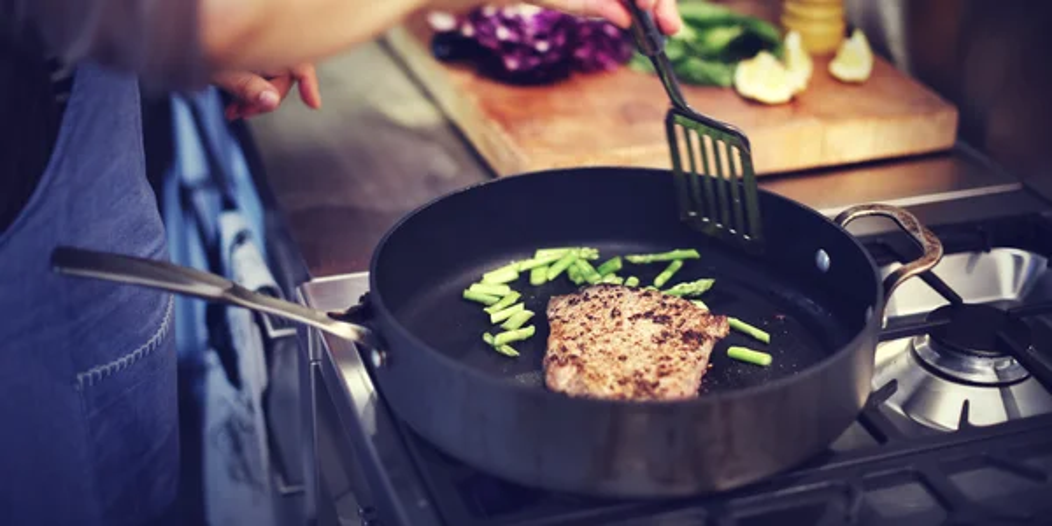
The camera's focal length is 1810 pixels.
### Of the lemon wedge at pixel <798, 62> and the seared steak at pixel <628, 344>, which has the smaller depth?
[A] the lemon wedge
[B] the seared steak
[B] the seared steak

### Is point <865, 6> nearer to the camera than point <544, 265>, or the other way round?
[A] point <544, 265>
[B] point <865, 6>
[A] point <544, 265>

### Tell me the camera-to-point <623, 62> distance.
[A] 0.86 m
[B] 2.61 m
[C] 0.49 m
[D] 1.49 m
[D] 1.49 m

